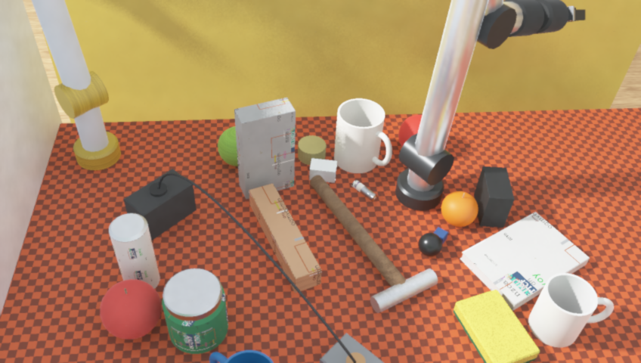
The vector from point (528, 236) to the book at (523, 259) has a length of 2.1 in.
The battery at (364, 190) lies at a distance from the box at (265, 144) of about 8.0 in.
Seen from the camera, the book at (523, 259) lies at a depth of 39.5 in.
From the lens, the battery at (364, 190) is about 43.5 in away.
